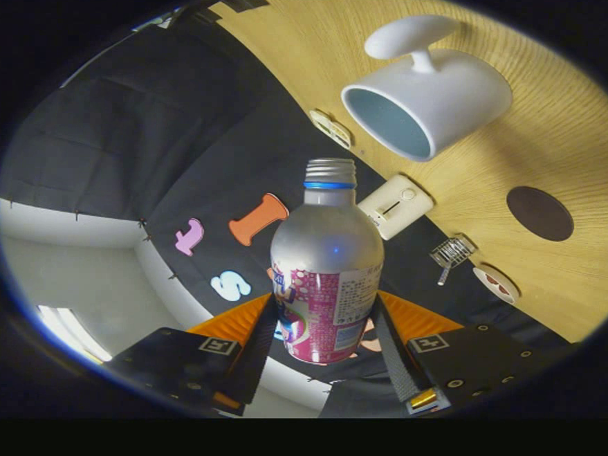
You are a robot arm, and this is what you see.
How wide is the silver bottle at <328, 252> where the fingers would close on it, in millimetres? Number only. 58
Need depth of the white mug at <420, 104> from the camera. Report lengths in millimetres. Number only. 82
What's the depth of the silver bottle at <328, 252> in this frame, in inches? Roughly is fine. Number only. 4
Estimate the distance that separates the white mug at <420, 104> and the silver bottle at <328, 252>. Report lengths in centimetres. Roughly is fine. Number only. 9
